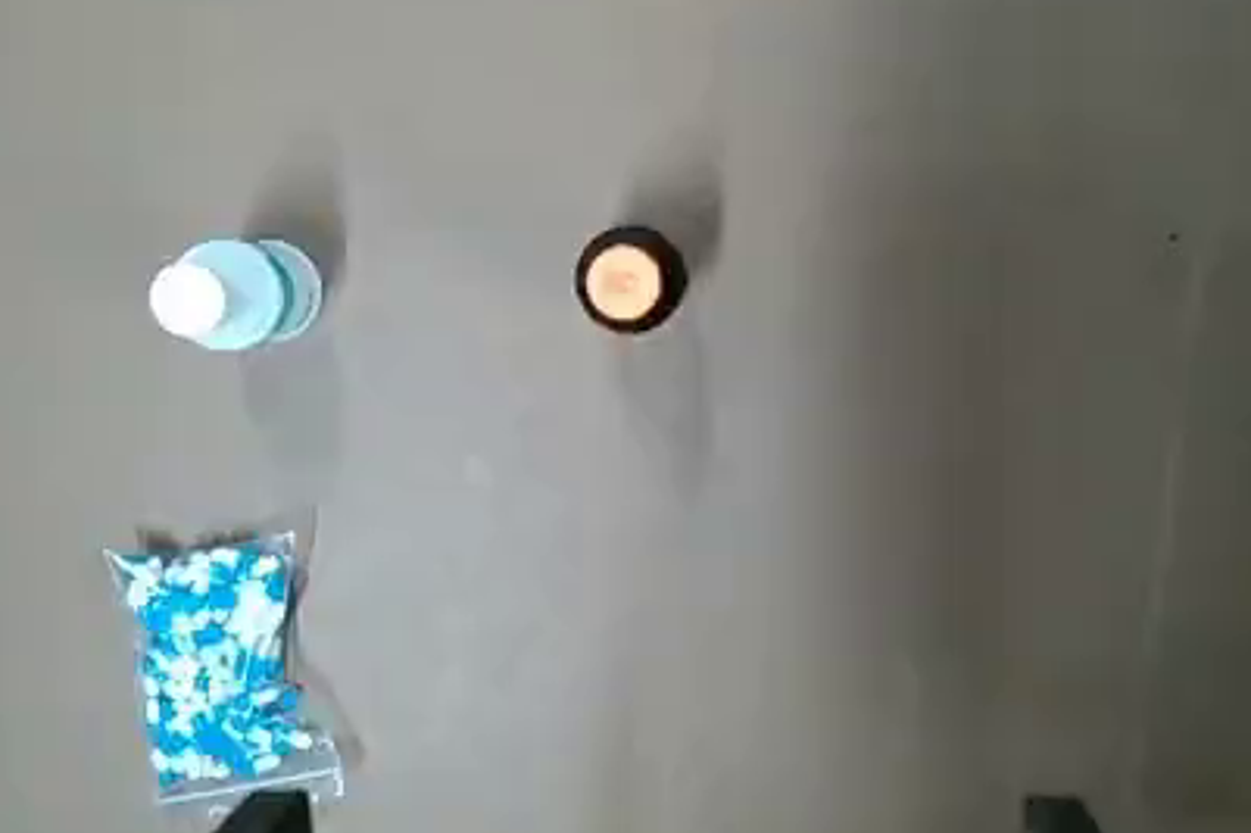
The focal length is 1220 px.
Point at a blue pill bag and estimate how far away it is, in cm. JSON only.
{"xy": [219, 662], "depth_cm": 57.7}
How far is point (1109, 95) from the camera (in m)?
0.558
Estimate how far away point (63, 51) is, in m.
0.544
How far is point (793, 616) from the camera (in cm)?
59.1
